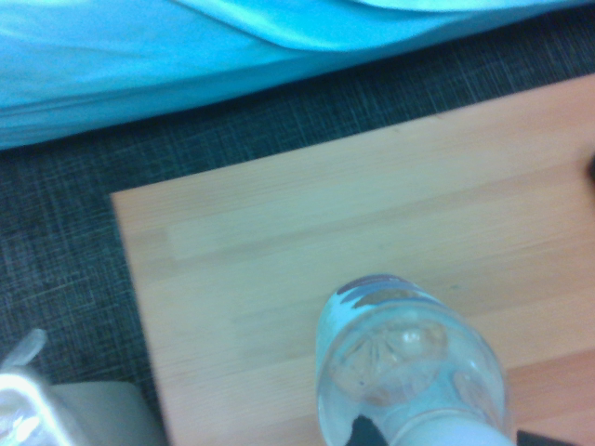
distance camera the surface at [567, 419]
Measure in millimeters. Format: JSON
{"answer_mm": 434}
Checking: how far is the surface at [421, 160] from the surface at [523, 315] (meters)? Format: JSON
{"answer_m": 0.147}
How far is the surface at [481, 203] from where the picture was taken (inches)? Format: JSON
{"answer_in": 18.2}
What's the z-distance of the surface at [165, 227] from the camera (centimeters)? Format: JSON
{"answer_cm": 46.7}
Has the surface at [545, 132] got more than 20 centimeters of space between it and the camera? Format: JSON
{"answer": true}
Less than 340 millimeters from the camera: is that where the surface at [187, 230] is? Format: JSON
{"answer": false}
